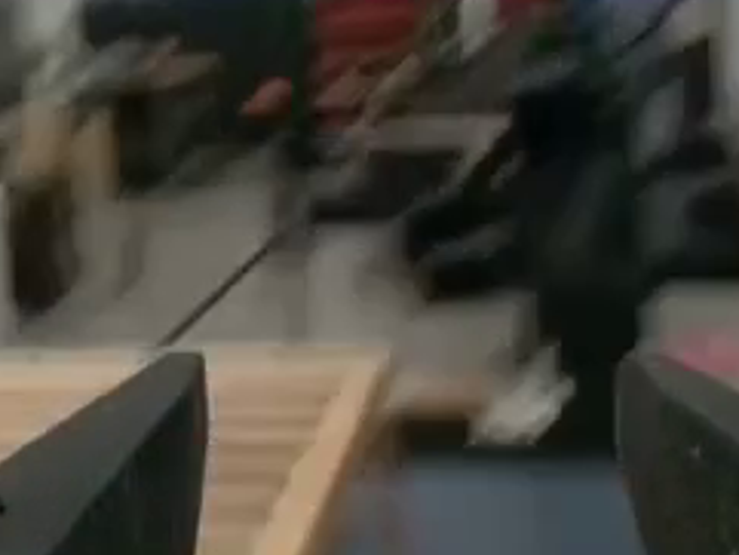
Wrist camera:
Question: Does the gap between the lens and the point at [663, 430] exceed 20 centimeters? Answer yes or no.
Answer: no

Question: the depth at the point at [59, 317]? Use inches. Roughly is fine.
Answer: roughly 167 inches

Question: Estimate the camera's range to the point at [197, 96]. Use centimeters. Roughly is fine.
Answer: roughly 506 centimeters

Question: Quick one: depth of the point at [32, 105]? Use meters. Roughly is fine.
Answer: roughly 4.82 meters

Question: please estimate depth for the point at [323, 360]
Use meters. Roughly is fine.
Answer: roughly 0.51 meters

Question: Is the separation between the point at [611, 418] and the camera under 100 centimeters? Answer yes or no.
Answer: yes

